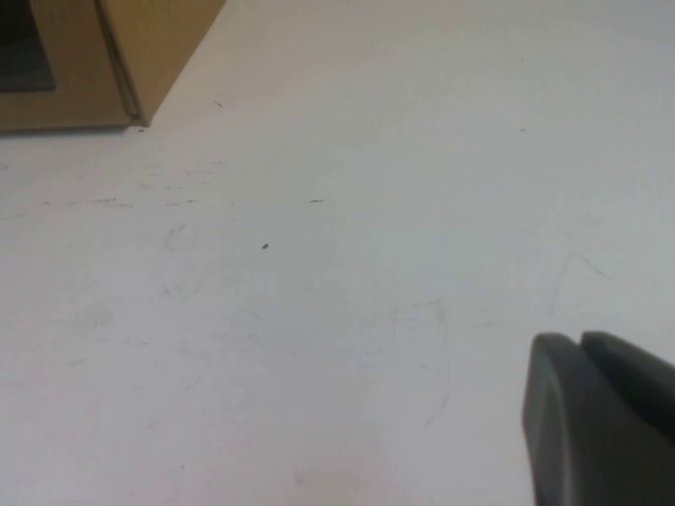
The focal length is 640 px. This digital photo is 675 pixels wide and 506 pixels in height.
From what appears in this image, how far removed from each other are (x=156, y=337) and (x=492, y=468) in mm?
183

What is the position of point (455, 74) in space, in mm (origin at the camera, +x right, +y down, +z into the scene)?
(109, -162, 556)

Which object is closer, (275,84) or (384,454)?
(384,454)

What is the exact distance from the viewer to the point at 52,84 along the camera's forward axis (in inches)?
19.76

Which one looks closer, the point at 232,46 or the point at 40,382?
the point at 40,382

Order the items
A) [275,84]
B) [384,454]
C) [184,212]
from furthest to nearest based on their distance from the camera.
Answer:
1. [275,84]
2. [184,212]
3. [384,454]

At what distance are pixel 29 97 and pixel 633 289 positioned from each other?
0.458 meters

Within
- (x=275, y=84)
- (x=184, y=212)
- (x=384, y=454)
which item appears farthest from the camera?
(x=275, y=84)

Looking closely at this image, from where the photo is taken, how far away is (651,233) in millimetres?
380

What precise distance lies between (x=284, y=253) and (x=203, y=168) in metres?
0.121

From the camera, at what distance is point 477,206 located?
0.412 metres

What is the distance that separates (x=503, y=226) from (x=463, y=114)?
14.4 cm

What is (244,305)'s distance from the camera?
359 millimetres

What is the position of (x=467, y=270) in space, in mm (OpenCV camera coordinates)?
(80, 6, 367)

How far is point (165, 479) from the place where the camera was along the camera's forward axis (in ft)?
0.919

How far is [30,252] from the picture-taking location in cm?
40.9

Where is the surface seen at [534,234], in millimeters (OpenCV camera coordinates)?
(124, -16, 387)

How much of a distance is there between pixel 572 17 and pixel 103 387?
0.560 metres

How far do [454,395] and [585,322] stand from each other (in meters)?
0.085

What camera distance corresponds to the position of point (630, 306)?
33.8 centimetres

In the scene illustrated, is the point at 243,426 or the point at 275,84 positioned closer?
the point at 243,426

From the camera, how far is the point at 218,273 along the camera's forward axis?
1.250 ft

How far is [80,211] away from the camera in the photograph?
439mm
